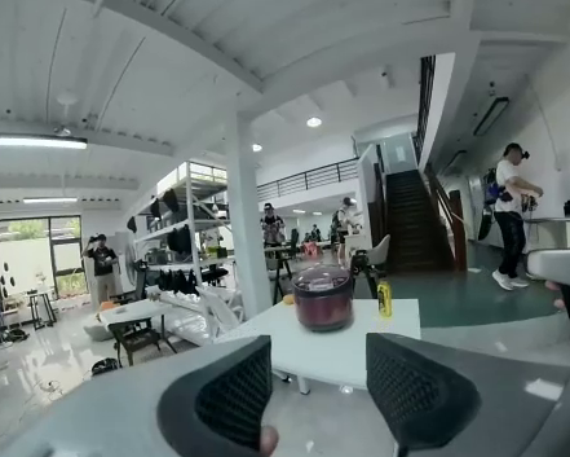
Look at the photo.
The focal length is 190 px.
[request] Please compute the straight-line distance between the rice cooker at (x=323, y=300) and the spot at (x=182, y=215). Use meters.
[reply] About 1.79 m
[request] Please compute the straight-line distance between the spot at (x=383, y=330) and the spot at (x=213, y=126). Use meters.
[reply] About 2.73 m
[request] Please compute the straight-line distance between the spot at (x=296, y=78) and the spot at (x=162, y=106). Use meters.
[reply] About 1.60 m
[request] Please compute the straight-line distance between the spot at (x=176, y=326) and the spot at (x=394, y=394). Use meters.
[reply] About 3.07 m
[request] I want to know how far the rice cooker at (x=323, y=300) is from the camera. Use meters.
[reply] About 0.64 m
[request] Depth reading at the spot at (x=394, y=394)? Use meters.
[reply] About 0.06 m
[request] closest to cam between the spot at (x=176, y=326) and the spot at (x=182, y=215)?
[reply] The spot at (x=182, y=215)
